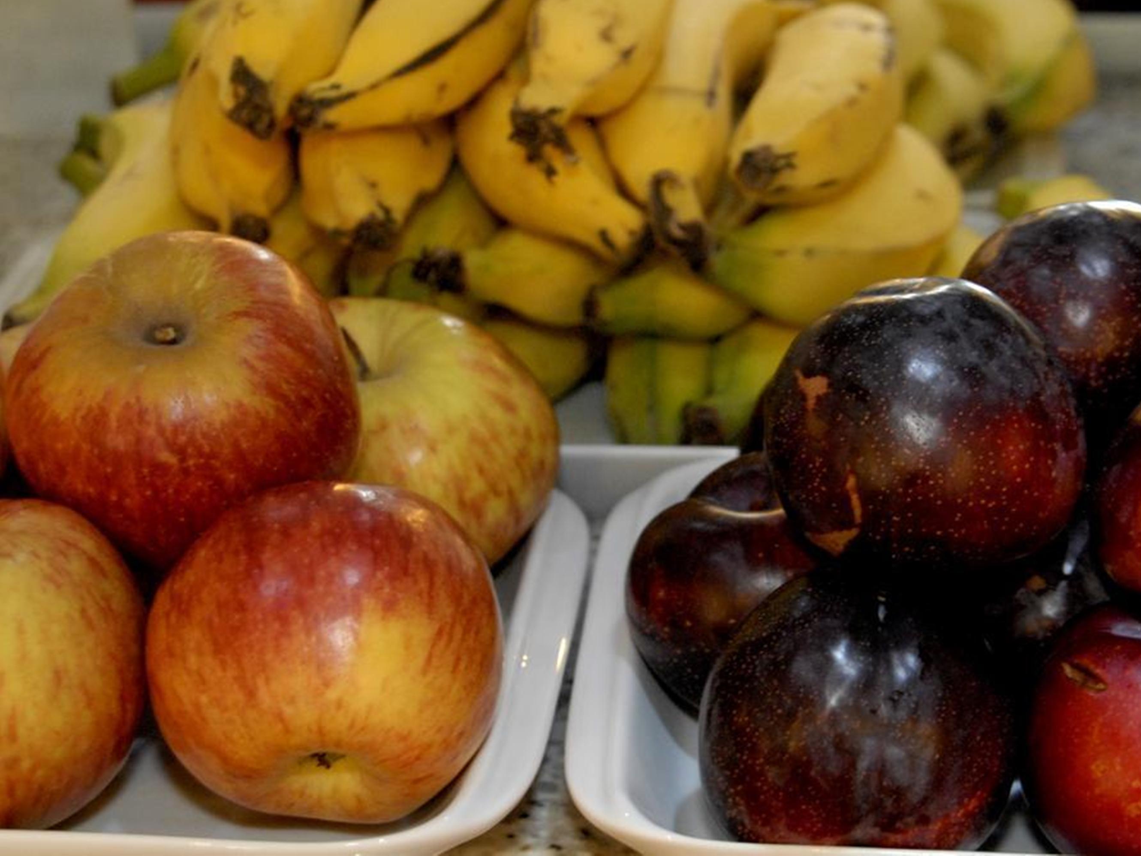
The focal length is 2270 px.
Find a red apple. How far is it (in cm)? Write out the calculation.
Pixel: (179, 389)
Opposite edges: (13, 449), (339, 334)
Apparent span = sqrt((339 - 13)^2 + (449 - 334)^2) = 346 px
Real span: about 7.7 cm
Distance from the camera = focal length * real span / apparent span = 2270 * 7.7 / 346 = 50.5 cm
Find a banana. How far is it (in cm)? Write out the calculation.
Pixel: (843, 236)
Opposite edges: (733, 292), (956, 179)
Apparent span = sqrt((956 - 733)^2 + (292 - 179)^2) = 250 px
Real span: about 7.1 cm
Distance from the camera = focal length * real span / apparent span = 2270 * 7.1 / 250 = 64.5 cm
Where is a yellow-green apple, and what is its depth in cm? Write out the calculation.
Pixel: (327, 651)
Opposite edges: (151, 699), (495, 607)
Apparent span = sqrt((495 - 151)^2 + (699 - 607)^2) = 356 px
Real span: about 7.6 cm
Distance from the camera = focal length * real span / apparent span = 2270 * 7.6 / 356 = 48.5 cm
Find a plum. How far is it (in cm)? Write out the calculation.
Pixel: (923, 429)
Opposite edges: (766, 390), (1083, 469)
Apparent span = sqrt((1083 - 766)^2 + (469 - 390)^2) = 327 px
Real span: about 6.8 cm
Distance from the camera = focal length * real span / apparent span = 2270 * 6.8 / 327 = 47.2 cm
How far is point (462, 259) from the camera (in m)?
0.652
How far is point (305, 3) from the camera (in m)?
0.616
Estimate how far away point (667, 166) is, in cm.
63.5
